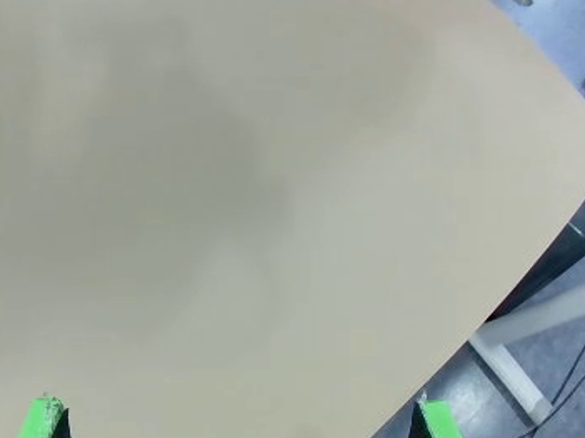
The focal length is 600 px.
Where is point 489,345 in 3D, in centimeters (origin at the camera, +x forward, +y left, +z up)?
(134.0, -46.5, -28.7)

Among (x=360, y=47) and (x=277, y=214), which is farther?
(x=360, y=47)

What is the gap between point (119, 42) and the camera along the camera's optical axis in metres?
0.404

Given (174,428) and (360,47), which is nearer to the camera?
(174,428)

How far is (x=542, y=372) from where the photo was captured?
4.544ft

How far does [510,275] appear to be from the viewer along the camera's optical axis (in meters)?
0.407

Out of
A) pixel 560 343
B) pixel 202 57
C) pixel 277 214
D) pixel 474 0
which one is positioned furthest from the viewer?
pixel 560 343

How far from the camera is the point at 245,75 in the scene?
41.5 cm

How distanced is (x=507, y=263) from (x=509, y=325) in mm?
937

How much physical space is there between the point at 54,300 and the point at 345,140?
22.0 centimetres

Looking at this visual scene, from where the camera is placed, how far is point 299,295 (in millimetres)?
366

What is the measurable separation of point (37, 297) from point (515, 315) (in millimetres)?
1129

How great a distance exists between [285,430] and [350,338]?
6.9 centimetres

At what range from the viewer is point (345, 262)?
0.381m

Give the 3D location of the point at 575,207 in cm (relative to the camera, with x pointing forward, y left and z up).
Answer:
(44.4, -22.6, 1.2)

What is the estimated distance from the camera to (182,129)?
0.390 meters

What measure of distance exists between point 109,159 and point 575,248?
3.100 feet

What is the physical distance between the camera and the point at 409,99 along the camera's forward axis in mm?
440

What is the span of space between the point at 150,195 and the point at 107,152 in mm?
42

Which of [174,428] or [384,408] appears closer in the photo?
[174,428]

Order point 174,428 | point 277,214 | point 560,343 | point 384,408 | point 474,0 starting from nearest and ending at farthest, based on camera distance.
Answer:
point 174,428
point 384,408
point 277,214
point 474,0
point 560,343

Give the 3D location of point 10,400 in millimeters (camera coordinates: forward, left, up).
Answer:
(305, 159, -103)

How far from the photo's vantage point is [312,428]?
0.339m
